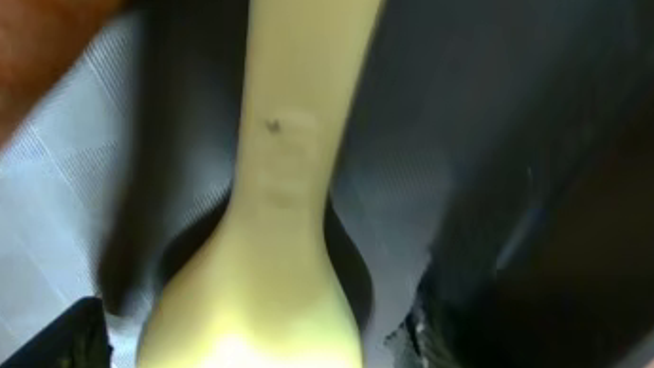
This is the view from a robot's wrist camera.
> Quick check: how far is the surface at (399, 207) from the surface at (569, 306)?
roughly 2.5 cm
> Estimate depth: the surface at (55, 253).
roughly 9.2 cm
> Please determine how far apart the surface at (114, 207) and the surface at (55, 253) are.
roughly 1.4 cm
